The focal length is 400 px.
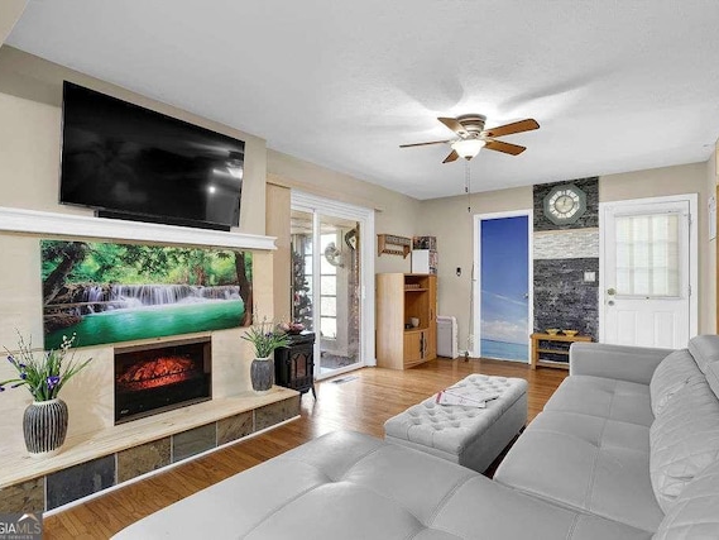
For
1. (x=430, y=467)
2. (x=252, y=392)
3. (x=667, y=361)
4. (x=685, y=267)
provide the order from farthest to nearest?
(x=685, y=267) > (x=252, y=392) > (x=667, y=361) > (x=430, y=467)

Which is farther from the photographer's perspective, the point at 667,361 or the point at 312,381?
the point at 312,381

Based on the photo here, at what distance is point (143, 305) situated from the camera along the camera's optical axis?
281cm

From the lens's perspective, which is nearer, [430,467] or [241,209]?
[430,467]

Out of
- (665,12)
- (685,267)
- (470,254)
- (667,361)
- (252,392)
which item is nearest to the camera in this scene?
(665,12)

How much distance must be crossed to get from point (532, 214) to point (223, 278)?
4211 millimetres

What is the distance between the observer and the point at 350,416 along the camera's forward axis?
344cm

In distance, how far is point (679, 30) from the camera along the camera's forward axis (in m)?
2.04

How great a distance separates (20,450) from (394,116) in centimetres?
324

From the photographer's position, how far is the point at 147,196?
2.78 metres

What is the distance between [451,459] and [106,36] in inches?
113

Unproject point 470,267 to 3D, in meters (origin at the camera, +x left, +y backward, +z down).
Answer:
(-1.68, -5.98, -0.04)

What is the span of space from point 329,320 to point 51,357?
3.05 metres

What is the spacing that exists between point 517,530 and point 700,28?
8.33 feet

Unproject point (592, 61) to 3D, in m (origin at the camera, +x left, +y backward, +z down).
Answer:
(-1.37, -2.32, -1.23)

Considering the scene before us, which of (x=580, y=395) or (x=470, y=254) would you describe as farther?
(x=470, y=254)

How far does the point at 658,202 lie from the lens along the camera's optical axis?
4.61 m

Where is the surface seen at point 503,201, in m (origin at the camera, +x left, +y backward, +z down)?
(-2.08, -5.70, -0.98)

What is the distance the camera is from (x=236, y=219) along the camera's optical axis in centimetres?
338

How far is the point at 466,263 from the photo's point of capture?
6034 mm

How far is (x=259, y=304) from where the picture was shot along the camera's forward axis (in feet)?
11.9

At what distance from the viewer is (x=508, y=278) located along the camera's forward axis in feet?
18.9

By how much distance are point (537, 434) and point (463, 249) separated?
4.47 meters
